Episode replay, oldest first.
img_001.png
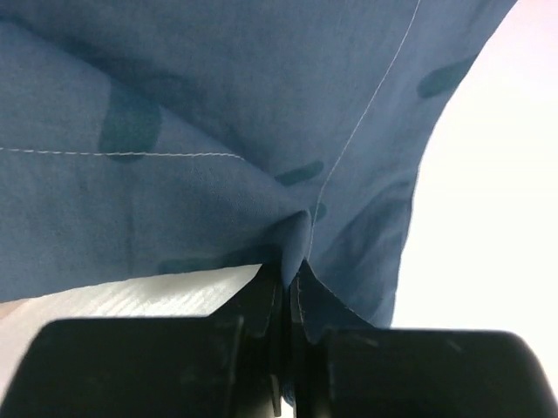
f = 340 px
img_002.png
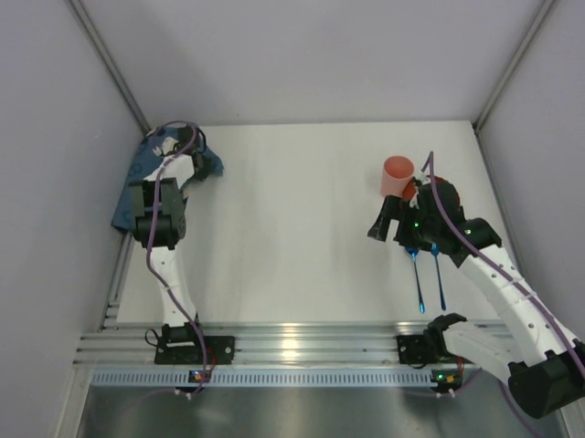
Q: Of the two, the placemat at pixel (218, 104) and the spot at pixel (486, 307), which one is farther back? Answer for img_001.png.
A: spot at pixel (486, 307)
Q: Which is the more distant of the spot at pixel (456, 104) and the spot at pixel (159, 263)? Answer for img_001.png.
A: spot at pixel (456, 104)
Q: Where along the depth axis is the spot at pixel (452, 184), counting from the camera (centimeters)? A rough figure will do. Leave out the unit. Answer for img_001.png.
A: 19
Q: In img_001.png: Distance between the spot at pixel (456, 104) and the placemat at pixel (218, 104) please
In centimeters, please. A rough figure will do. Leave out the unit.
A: 13
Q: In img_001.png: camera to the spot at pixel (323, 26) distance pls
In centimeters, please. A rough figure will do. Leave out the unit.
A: 13
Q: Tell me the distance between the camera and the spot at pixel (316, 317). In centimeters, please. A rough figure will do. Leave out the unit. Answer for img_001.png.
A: 7
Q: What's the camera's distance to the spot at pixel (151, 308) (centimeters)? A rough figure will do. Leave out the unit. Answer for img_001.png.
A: 14
